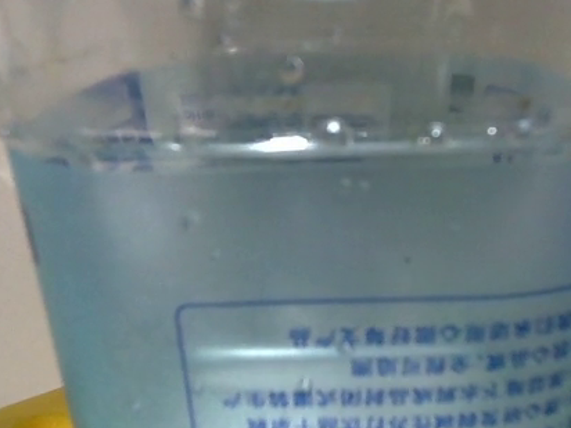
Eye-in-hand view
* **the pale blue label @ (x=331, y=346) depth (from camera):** 4 cm
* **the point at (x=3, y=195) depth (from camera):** 10 cm
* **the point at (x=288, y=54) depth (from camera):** 9 cm
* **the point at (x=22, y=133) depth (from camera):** 9 cm
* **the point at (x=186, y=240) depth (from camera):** 4 cm
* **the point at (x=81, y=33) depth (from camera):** 9 cm
